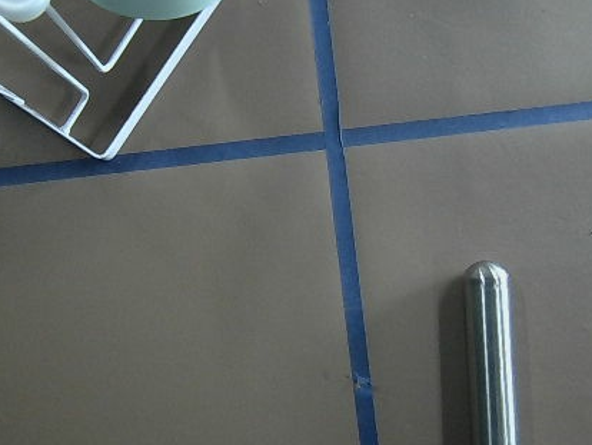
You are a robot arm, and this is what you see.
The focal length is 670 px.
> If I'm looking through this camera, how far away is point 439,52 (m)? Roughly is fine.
0.36m
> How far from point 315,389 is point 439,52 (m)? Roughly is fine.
0.19m
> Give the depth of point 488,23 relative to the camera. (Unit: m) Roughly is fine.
0.36m
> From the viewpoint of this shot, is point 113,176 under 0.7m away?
yes
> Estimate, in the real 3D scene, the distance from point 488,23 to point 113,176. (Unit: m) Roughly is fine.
0.22m
